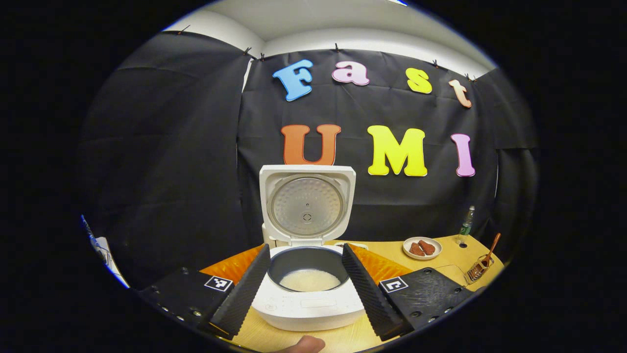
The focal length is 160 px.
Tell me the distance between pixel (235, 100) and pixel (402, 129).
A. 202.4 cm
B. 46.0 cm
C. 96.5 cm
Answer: C
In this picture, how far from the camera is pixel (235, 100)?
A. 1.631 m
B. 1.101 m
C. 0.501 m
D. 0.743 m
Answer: D
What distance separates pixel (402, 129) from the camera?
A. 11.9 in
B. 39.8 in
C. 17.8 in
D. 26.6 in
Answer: D
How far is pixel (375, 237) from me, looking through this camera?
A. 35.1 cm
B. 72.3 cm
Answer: B
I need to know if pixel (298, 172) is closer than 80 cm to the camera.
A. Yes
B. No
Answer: A
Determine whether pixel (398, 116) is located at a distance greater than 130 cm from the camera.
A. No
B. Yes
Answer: A
